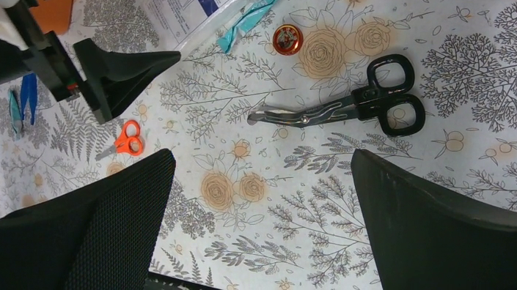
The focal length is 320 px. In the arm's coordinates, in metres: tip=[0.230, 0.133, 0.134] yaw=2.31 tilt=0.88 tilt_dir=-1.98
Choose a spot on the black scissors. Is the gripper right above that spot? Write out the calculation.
Black scissors: pixel (370, 101)
Where the gripper would land: (334, 126)
Gap right in the image ≈ 0.029 m
Gap up in the image ≈ 0.022 m
Image right, in the arm's axes = (cos(yaw), sin(yaw)) = (cos(2.31), sin(2.31)) = (-0.674, 0.739)
Image up, in the arm's axes = (-sin(yaw), cos(yaw)) = (-0.739, -0.674)
Move = gap right × image right + gap up × image up = 0.029 × (-0.674, 0.739) + 0.022 × (-0.739, -0.674) = (-0.036, 0.007) m
New position = tip + move = (0.230, 0.133) + (-0.036, 0.007) = (0.194, 0.140) m
Length of the move = √((-0.036)² + 0.007²) = 0.037 m
Lined up (within 0.02 m)? 0.037 ≥ 0.02, so no
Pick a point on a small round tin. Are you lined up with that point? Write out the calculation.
Small round tin: pixel (288, 35)
Where the gripper would land: (334, 126)
Gap right in the image ≈ -0.037 m
Gap up in the image ≈ 0.076 m
Image right, in the arm's axes = (cos(yaw), sin(yaw)) = (cos(2.31), sin(2.31)) = (-0.674, 0.739)
Image up, in the arm's axes = (-sin(yaw), cos(yaw)) = (-0.739, -0.674)
Move = gap right × image right + gap up × image up = -0.037 × (-0.674, 0.739) + 0.076 × (-0.739, -0.674) = (-0.031, -0.079) m
New position = tip + move = (0.230, 0.133) + (-0.031, -0.079) = (0.199, 0.054) m
Length of the move = √((-0.031)² + (-0.079)²) = 0.085 m
Lined up (within 0.02 m)? 0.085 ≥ 0.02, so no
